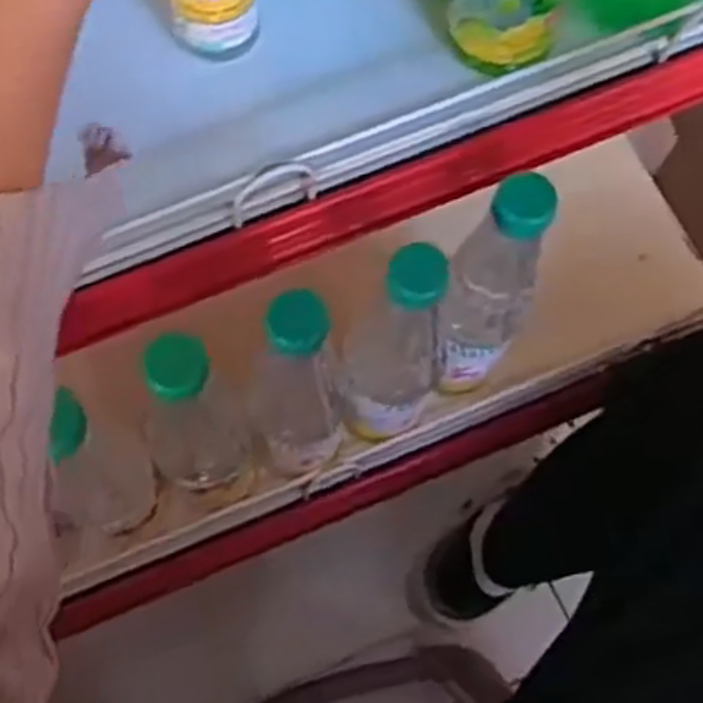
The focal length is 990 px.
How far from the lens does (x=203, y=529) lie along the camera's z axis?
647 mm

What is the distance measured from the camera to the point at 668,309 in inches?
29.79

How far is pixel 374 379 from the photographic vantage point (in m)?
0.582

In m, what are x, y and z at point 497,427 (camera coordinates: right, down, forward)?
(0.101, 0.053, 0.700)

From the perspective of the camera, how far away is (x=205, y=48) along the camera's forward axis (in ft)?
1.612

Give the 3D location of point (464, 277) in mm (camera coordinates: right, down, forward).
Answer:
(62, -41, 555)

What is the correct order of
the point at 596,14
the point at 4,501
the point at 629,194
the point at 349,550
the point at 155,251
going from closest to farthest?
the point at 4,501 → the point at 155,251 → the point at 596,14 → the point at 629,194 → the point at 349,550

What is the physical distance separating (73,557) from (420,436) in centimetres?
24.7

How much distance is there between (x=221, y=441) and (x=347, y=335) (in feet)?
0.319

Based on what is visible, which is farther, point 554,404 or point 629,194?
point 629,194

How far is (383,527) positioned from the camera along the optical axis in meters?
1.069

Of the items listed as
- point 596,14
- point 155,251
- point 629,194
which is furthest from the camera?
point 629,194

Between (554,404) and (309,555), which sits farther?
(309,555)

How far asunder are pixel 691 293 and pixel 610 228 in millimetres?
76

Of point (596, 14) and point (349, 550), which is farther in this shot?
point (349, 550)

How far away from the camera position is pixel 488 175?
528 millimetres

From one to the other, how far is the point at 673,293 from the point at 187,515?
395mm

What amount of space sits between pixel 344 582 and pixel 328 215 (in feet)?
2.164

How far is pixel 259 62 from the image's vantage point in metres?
0.547

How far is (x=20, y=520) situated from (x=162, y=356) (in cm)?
19.0

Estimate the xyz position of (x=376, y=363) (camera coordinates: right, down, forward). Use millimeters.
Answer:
(14, 7, 580)

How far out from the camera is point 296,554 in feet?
3.610

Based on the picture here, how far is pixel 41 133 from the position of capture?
0.226 metres
